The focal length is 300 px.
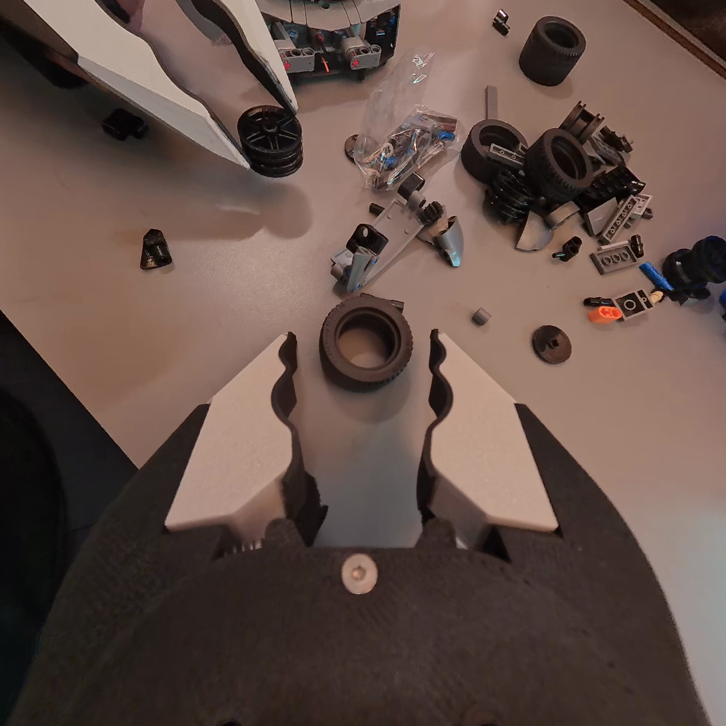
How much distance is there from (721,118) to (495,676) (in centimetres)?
47.6

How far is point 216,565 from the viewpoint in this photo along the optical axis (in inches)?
1.97

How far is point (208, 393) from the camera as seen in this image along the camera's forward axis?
0.465 feet

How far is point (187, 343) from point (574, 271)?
0.770ft

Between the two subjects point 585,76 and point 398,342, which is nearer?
point 398,342

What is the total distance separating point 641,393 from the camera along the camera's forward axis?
181 millimetres

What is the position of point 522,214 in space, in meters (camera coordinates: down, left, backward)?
(-0.095, -0.102, -0.194)

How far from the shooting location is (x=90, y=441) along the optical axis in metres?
0.252

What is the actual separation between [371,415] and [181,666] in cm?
11.5

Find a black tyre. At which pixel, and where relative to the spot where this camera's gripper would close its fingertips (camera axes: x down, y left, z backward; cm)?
(367, 379), offset (2.2, -0.1, 2.0)

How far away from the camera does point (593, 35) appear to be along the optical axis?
0.285 meters

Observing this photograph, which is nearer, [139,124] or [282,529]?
[282,529]

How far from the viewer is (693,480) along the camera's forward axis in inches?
6.68

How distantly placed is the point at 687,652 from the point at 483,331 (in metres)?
0.178

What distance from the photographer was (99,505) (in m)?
0.244

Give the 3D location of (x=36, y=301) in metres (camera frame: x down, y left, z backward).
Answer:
(-0.028, 0.150, -0.140)

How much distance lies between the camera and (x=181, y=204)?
167 mm

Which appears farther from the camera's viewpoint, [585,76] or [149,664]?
[585,76]
